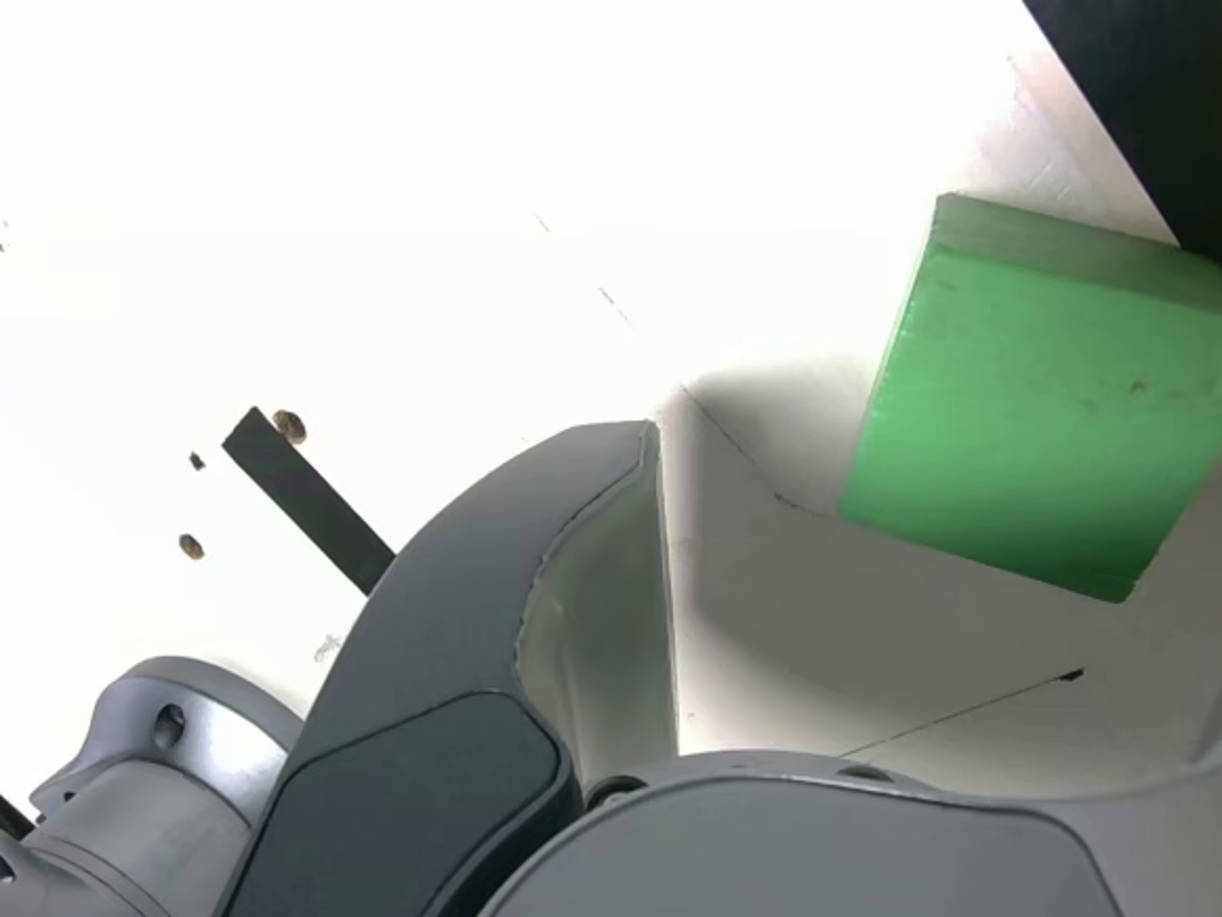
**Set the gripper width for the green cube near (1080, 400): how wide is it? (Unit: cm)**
Approximately 4.0 cm.

